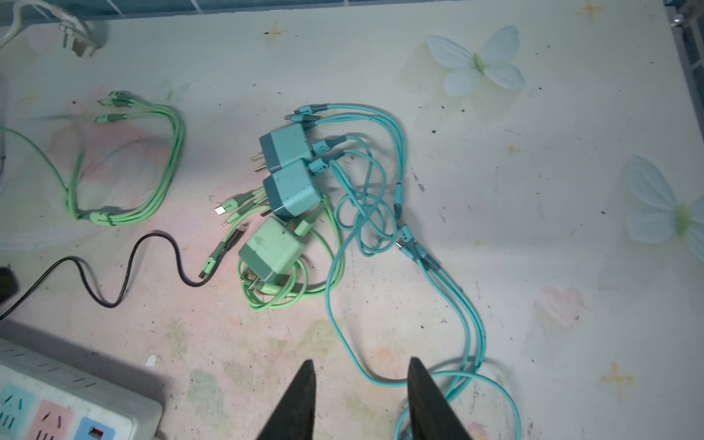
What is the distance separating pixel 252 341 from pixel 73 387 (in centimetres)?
15.4

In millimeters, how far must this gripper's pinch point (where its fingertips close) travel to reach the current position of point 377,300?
144

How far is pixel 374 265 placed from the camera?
0.799 ft

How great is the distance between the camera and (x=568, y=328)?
219mm

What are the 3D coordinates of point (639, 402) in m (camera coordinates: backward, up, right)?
(-0.204, -0.133, 0.234)

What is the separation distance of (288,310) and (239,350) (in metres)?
0.057

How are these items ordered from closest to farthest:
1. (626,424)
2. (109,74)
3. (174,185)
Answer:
(626,424) < (174,185) < (109,74)

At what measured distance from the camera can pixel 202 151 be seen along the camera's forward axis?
286 millimetres

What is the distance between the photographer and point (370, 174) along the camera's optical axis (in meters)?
0.258

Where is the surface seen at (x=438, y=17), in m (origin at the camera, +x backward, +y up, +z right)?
(-0.301, 0.243, 0.098)

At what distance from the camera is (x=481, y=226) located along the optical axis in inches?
9.61

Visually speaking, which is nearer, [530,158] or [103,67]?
[530,158]

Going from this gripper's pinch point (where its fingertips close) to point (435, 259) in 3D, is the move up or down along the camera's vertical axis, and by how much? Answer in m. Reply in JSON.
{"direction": "up", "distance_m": 0.024}

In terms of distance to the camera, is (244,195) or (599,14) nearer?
(244,195)

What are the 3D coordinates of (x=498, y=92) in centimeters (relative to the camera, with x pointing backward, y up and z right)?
(-27.4, 14.3, 15.5)

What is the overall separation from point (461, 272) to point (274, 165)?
20.6 cm

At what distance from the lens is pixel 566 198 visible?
0.244 m

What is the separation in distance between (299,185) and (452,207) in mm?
152

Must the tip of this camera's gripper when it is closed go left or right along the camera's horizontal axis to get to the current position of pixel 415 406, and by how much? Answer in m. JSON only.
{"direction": "right", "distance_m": 0.019}

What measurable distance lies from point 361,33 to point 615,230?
33.7 cm

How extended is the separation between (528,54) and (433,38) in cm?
10.7

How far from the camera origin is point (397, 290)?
0.777ft

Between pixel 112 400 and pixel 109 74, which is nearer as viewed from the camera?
pixel 112 400

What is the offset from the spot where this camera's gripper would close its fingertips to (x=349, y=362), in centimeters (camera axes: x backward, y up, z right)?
(-13.2, -6.3, -0.7)

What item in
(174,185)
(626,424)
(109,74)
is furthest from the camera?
(109,74)

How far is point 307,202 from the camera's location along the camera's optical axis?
0.784 ft

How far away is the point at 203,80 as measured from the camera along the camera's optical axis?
1.010 feet
